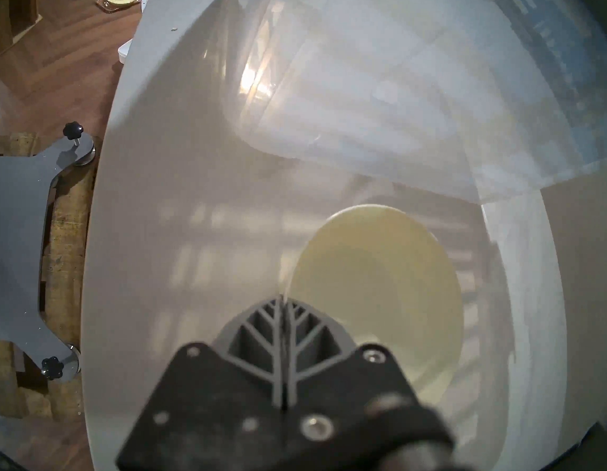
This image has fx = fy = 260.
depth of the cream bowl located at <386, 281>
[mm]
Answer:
195
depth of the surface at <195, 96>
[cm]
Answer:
16.5
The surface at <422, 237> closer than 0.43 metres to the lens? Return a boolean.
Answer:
true
